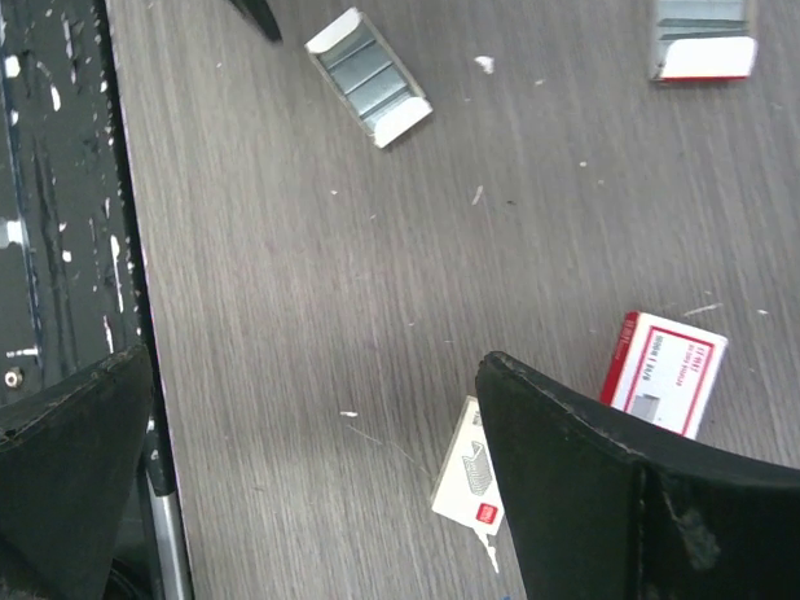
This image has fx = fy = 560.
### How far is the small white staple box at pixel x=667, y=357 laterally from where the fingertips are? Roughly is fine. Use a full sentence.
To line the gripper up with the small white staple box at pixel x=667, y=357, it needs to move 15 centimetres right.

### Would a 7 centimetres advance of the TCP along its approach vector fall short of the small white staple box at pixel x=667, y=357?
No

